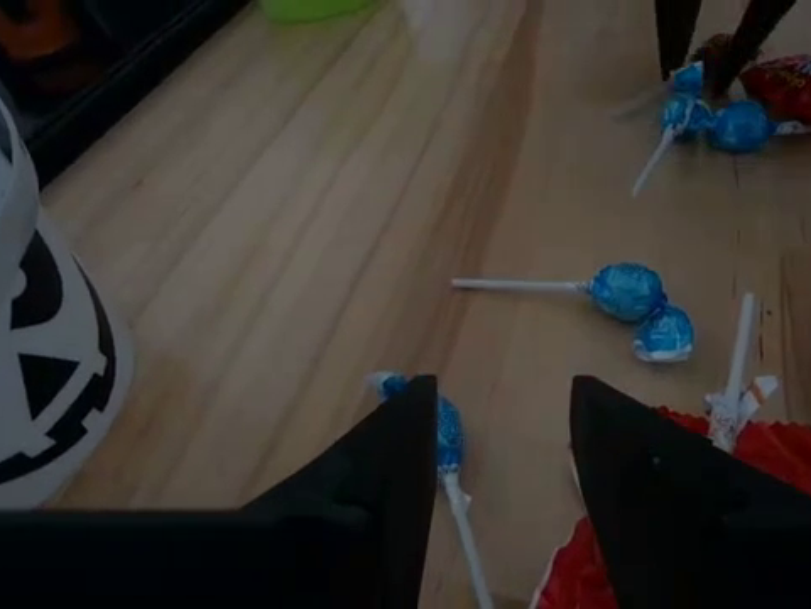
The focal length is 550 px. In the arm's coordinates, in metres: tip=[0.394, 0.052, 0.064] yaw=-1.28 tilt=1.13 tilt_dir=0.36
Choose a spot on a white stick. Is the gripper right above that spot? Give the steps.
White stick: at (455, 498)
Going straight down, the gripper lands at: (530, 530)
Offset right in the picture ≈ -0.021 m
Offset up in the picture ≈ 0.009 m
Picture right, in the arm's axes = (cos(yaw), sin(yaw)) = (cos(-1.28), sin(-1.28)) = (0.287, -0.958)
Picture up, in the arm's axes = (-sin(yaw), cos(yaw)) = (0.958, 0.287)
Move = offset right × picture right + offset up × picture up = -0.021 × (0.287, -0.958) + 0.009 × (0.958, 0.287) = (0.003, 0.023) m
Goal = tip + move = (0.394, 0.052) + (0.003, 0.023) = (0.397, 0.075) m
Length of the move = √(0.003² + 0.023²) = 0.023 m
Lined up (within 0.02 m)? 0.023 ≥ 0.02, so no
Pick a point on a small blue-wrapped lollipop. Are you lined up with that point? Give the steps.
Small blue-wrapped lollipop: at (624, 290)
Going straight down, the gripper lands at: (530, 530)
Offset right in the picture ≈ 0.039 m
Offset up in the picture ≈ 0.071 m
Picture right, in the arm's axes = (cos(yaw), sin(yaw)) = (cos(-1.28), sin(-1.28)) = (0.287, -0.958)
Picture up, in the arm's axes = (-sin(yaw), cos(yaw)) = (0.958, 0.287)
Move = offset right × picture right + offset up × picture up = 0.039 × (0.287, -0.958) + 0.071 × (0.958, 0.287) = (0.079, -0.017) m
Goal = tip + move = (0.394, 0.052) + (0.079, -0.017) = (0.473, 0.035) m
Length of the move = √(0.079² + (-0.017)²) = 0.081 m
Lined up (within 0.02 m)? 0.081 ≥ 0.02, so no
